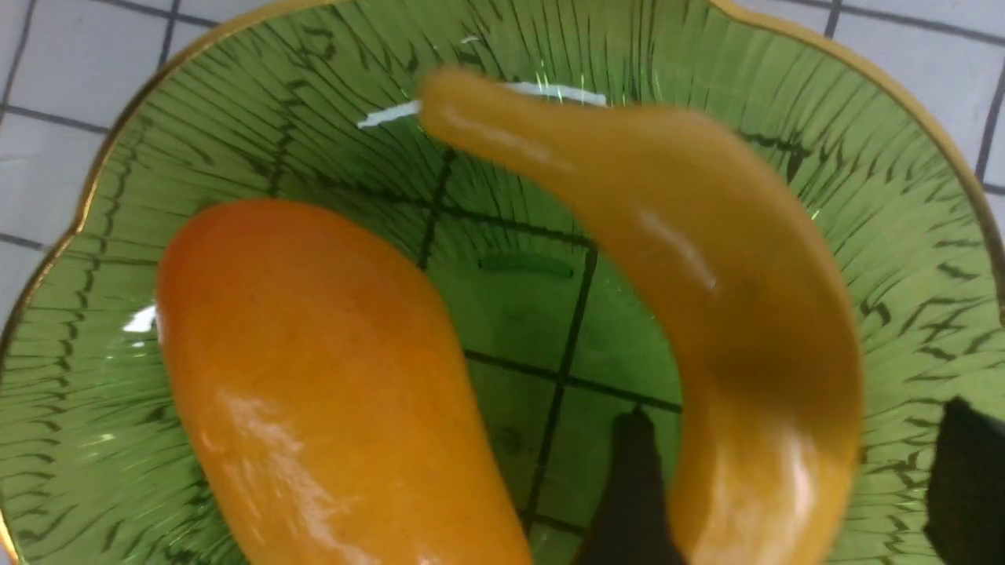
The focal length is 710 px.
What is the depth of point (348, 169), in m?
0.21
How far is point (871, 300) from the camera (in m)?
0.18
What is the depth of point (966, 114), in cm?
20.5
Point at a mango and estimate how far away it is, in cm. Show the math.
Position in the image: (314, 377)
Opposite edges: (193, 445), (463, 354)
Size in the image = √((463 - 193)² + (445 - 354)²) = 285 px
True size ≈ 6.6 cm
Depth = focal length × true size / size in the image = 710 × 6.6 / 285 = 16.4 cm
